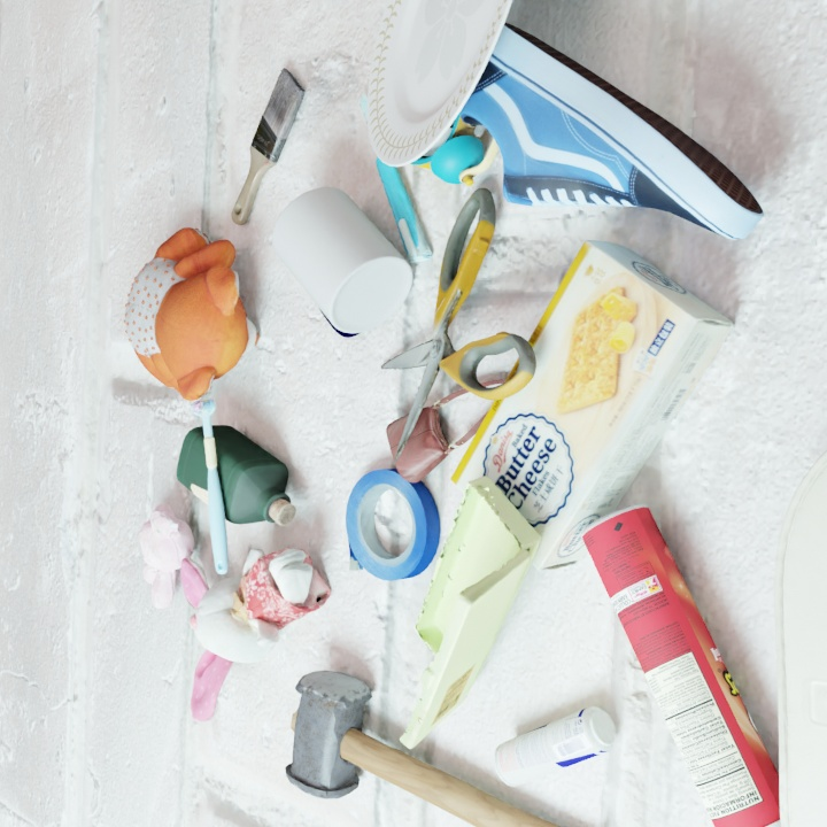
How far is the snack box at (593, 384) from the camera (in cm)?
72.8
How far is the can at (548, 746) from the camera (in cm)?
75.7
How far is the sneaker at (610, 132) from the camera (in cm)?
70.6
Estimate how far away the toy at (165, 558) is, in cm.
105.8
